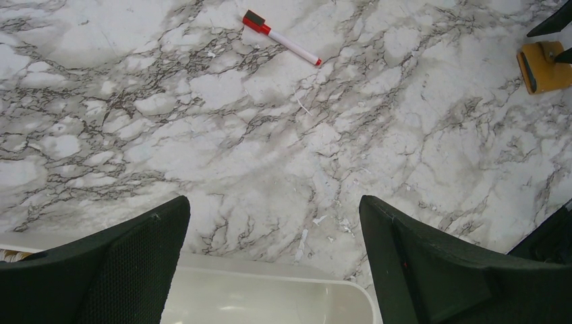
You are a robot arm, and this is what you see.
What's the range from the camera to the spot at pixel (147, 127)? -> about 297 millimetres
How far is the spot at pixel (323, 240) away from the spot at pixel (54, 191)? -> about 270 millimetres
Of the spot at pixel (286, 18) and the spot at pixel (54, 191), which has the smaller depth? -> the spot at pixel (54, 191)
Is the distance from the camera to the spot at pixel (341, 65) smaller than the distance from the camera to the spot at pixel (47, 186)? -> no
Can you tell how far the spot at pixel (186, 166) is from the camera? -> about 302 millimetres
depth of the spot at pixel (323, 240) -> about 331 millimetres
